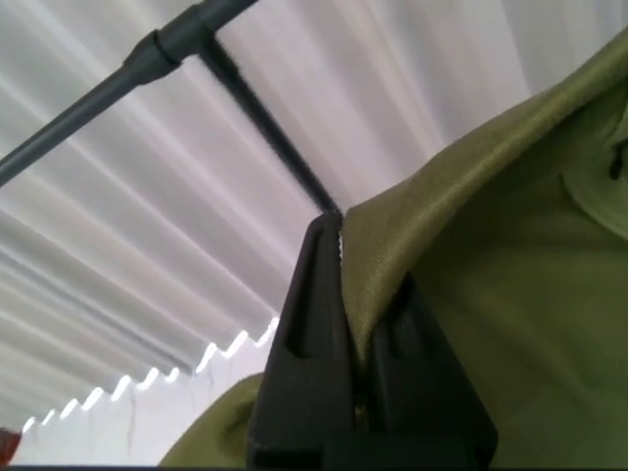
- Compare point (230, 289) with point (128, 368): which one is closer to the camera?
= point (230, 289)
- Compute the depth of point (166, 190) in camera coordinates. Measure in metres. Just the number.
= 1.21
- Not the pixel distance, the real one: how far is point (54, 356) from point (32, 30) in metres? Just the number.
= 1.35
